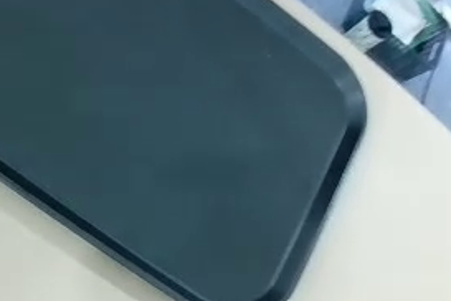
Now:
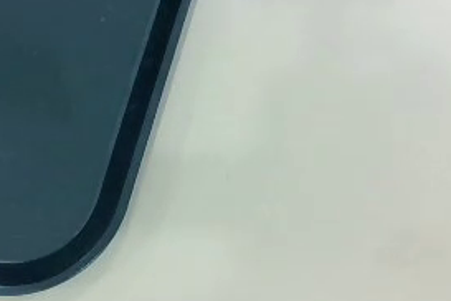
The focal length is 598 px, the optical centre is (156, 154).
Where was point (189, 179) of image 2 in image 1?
[320, 283]
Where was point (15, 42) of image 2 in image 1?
[244, 170]
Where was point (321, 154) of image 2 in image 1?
[388, 287]
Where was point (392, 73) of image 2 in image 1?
[432, 249]
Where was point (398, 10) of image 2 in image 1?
[442, 212]
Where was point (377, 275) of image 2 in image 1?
out of view
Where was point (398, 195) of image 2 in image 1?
out of view
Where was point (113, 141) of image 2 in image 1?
[287, 248]
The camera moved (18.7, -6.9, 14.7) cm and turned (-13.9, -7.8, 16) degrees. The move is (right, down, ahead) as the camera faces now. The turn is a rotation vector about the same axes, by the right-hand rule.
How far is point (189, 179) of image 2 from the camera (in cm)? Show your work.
Same point in image 1: (320, 283)
Lens distortion: too large to triangulate
Depth by eye ≈ 30.3 cm
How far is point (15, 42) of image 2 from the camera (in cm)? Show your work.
Same point in image 1: (244, 170)
Lens distortion: small
Without the rotation = (244, 170) rotated by (13.9, 7.8, -16) degrees = (313, -16)
Shift in x = 313 − 15 = 298 px
Pixels from centre = 313 − 156 = 157 px
Depth = (focal length × move right − pixels from centre × move ahead) / shift = (598 × 18.7 − 157 × 14.7) / 298 = (11182.6 − 2307.9) / 298 = 8874.7 / 298 = 29.8 cm
